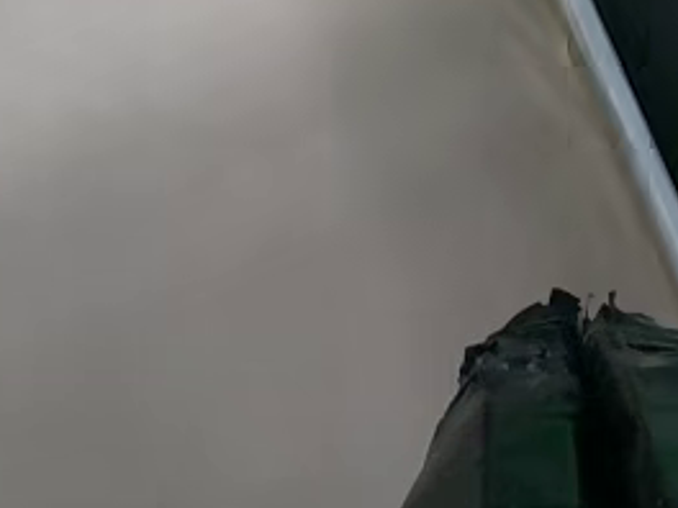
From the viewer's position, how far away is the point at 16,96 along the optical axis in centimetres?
14.8

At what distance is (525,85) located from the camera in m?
0.137

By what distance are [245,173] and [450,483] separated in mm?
81

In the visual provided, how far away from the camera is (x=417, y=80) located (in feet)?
0.461

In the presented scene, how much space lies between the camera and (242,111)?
0.471ft

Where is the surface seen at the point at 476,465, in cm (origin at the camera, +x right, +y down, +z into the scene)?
(0.9, 1.4, 6.7)

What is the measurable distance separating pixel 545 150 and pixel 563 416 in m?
0.069

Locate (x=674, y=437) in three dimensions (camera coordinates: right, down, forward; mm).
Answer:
(22, 12, 66)

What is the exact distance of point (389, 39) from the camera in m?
0.143

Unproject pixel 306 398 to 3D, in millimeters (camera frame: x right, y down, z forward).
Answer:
(-4, 18, 129)

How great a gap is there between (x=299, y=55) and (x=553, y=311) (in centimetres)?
6.8

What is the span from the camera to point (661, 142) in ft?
0.407

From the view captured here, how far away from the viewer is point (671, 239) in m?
0.120

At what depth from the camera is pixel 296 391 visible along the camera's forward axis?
0.130 meters

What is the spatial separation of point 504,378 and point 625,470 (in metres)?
0.013

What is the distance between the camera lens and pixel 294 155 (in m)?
0.141
